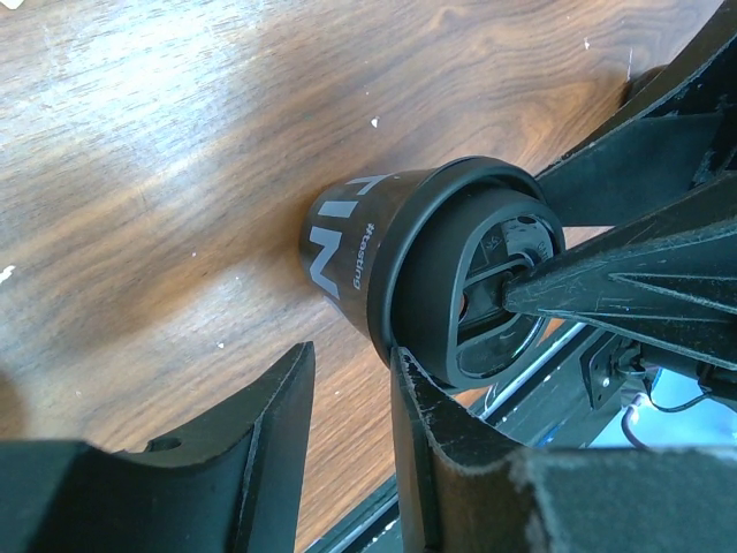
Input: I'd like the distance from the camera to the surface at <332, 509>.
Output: 28.6 cm or so.
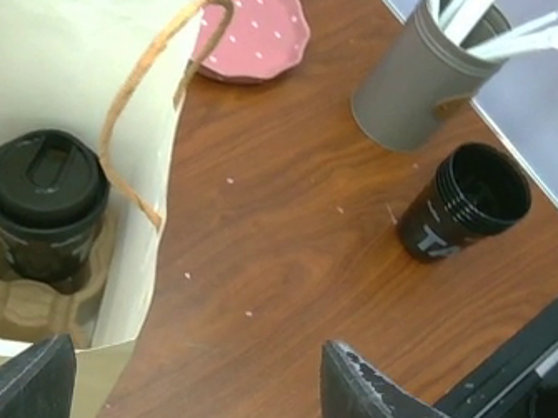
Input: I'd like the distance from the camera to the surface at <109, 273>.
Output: 48.8 cm or so.
